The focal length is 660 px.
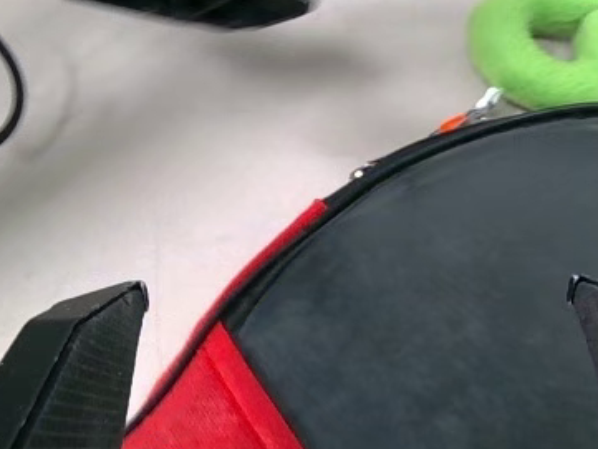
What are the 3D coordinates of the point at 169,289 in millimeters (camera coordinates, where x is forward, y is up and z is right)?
(241, -24, -48)

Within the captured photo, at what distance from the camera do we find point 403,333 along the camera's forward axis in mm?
191

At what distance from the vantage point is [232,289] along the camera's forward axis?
0.21 meters

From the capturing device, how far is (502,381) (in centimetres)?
18.0

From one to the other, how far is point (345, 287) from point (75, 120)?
0.17 meters

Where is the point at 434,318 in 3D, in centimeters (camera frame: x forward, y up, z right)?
(19.3, -2.8, 4.0)

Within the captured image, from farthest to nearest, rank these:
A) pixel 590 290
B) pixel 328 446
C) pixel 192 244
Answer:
pixel 192 244 → pixel 328 446 → pixel 590 290

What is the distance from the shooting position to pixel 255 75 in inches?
11.72

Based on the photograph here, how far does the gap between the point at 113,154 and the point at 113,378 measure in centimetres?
21.5

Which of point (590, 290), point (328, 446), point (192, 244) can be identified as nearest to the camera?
point (590, 290)

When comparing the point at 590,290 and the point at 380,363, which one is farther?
the point at 380,363

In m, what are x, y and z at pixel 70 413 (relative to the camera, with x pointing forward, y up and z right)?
(0.072, -0.021, -0.026)

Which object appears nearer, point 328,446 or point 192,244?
point 328,446

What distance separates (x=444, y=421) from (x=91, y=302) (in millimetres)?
117

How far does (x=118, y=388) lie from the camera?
9.1 centimetres

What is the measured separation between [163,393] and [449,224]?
0.334 ft

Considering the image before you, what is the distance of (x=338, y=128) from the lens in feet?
0.88

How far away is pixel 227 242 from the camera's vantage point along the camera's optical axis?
0.811ft

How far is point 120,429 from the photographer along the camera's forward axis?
9.1 centimetres

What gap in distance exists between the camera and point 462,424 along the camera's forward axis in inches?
6.87

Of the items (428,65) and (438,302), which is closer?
(438,302)

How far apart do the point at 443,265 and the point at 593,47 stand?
110 millimetres

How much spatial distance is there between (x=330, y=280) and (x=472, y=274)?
0.142 ft
